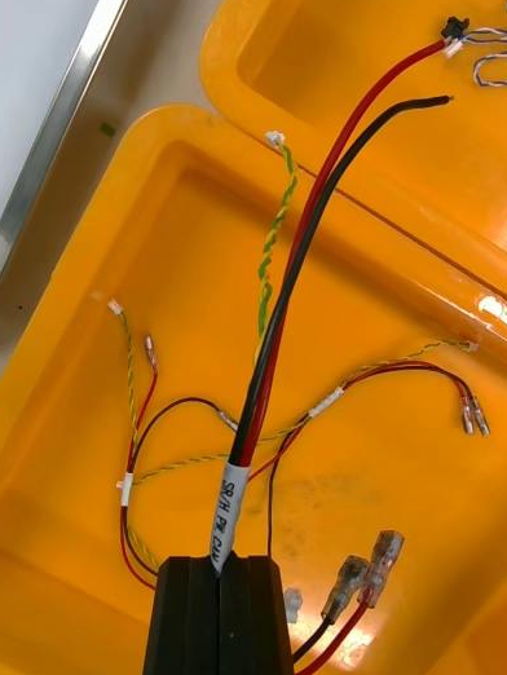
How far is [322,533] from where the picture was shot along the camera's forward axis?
323mm

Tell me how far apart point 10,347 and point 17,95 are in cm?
13.9

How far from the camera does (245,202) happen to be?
274 mm

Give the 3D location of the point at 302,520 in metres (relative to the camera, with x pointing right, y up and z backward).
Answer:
(0.030, -0.113, -0.321)

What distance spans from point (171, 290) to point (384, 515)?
190mm

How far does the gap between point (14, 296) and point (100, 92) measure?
4.82 inches

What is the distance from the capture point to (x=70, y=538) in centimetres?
31.9

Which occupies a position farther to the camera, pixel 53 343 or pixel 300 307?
pixel 300 307

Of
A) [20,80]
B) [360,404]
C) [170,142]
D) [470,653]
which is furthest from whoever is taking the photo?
[470,653]

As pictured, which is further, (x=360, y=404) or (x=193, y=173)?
(x=360, y=404)

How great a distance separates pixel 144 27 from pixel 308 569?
1.079 feet

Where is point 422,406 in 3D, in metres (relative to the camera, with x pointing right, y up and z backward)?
(0.098, -0.040, -0.306)

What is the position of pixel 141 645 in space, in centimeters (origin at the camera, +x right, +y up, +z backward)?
(-7.1, -19.7, -32.4)

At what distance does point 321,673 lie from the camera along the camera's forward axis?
0.350 metres

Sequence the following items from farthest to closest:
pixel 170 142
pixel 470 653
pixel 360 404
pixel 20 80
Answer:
1. pixel 470 653
2. pixel 360 404
3. pixel 20 80
4. pixel 170 142

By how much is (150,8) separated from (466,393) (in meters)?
0.271

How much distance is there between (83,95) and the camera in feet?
0.761

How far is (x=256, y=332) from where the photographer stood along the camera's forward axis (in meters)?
0.291

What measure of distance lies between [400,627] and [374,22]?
362 millimetres

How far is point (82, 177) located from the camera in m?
0.270

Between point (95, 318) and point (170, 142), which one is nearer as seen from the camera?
point (170, 142)

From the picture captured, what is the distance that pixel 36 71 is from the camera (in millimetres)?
250

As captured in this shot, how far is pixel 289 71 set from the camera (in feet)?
0.855
